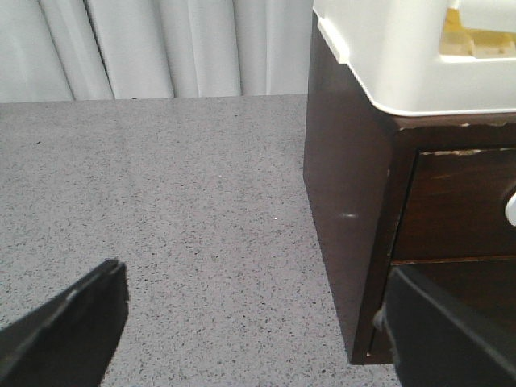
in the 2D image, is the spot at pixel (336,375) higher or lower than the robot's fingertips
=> lower
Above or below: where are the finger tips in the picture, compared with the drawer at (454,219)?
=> below
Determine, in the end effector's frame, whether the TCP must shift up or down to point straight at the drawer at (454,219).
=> down
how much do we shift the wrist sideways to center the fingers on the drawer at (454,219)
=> right by 111 millimeters
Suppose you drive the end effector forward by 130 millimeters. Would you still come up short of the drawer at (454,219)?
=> nope
